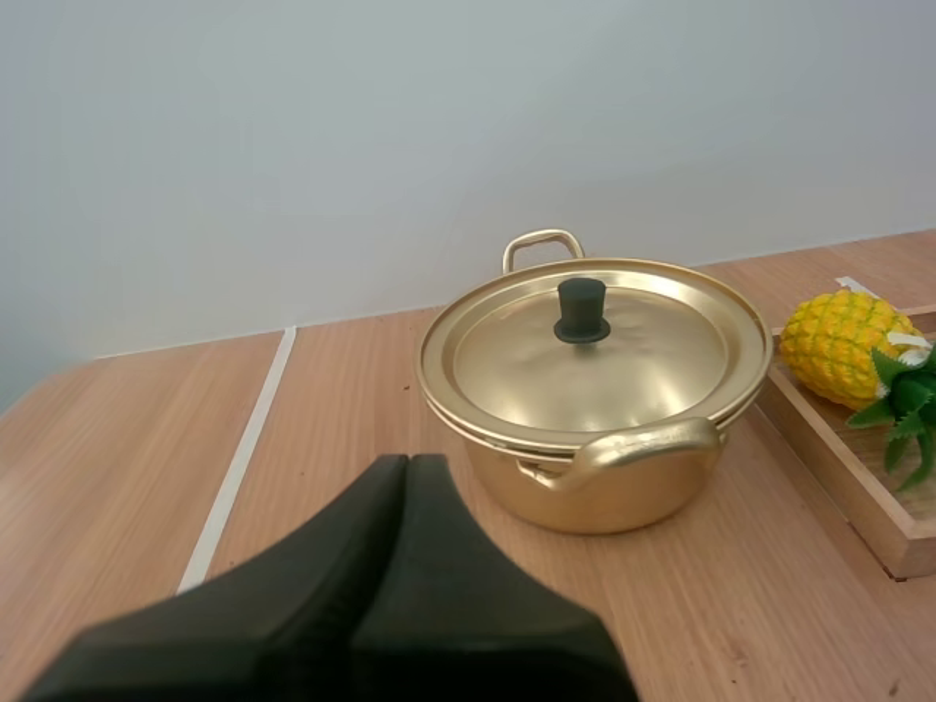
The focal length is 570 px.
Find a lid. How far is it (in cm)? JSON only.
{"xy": [560, 354], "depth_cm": 27.3}
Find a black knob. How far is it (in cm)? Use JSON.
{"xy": [582, 325], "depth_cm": 27.6}
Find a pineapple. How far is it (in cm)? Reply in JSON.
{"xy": [853, 350], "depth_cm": 27.7}
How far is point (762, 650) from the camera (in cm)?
21.6
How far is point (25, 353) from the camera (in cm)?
49.7
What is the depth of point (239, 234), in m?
0.454
